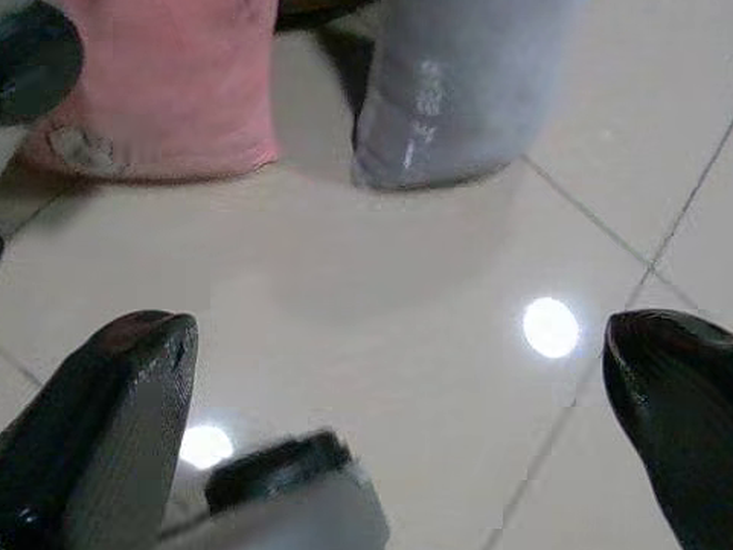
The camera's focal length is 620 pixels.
Report the point-to-point distance between the point at <323, 182> and the point at <272, 92>. I need it in meters. Reply in plain English.
The vector from the point at <323, 182> to the point at <272, 92> has a length of 0.126 m.
What's the distance from my viewpoint to the point at <272, 92>? I need it in meters. Reply in plain English.
In this image, the depth of the point at <272, 92> is roughly 0.725 m.
Is the point at <508, 124> more than 1 m from where the picture was taken? Answer yes or no.
No.
